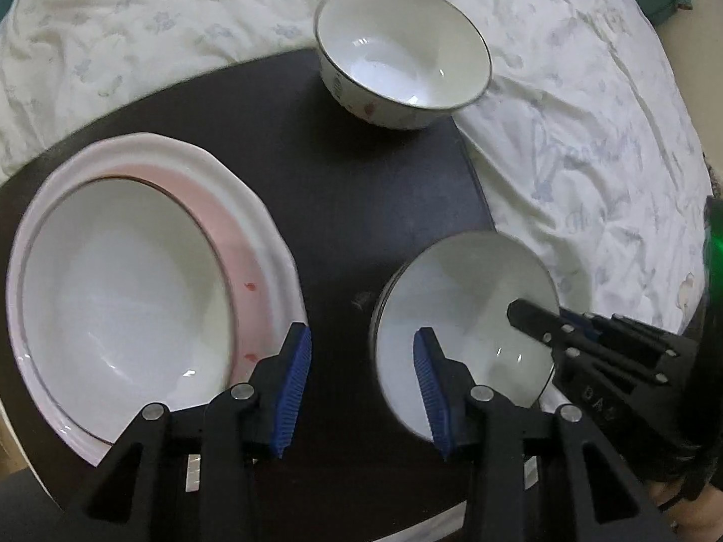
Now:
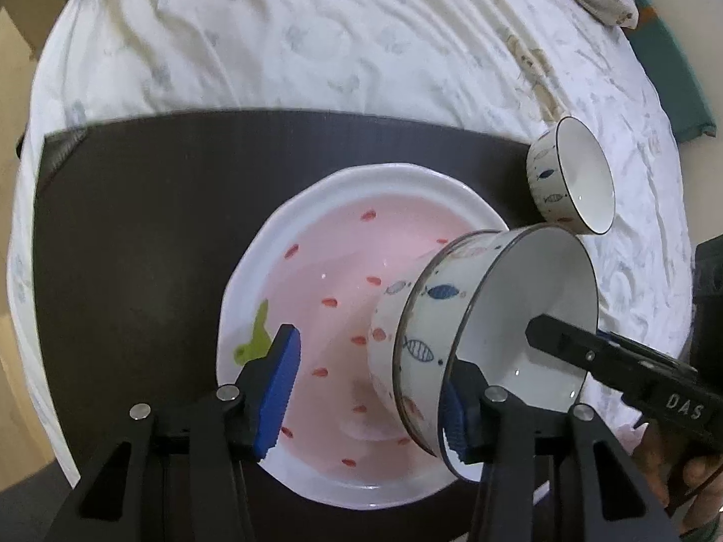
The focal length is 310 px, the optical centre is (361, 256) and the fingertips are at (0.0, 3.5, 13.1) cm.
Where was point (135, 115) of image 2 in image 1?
[0, 184]
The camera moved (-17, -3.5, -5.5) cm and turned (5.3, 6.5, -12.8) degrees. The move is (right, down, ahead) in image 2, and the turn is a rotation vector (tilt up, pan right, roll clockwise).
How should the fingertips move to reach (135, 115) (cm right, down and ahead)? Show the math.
Match in image 1: (0, 184)
Lens distortion: too large to triangulate
Depth ~ 14.6 cm
Right of the camera ~ -14.7 cm
Down from the camera ~ -9.2 cm
From the fingertips = (right, down, depth) - fingertips = (-14.7, -9.2, 14.6) - (0.0, 3.5, 13.1) = (-14.7, -12.7, 1.5) cm
Between the fingers? no
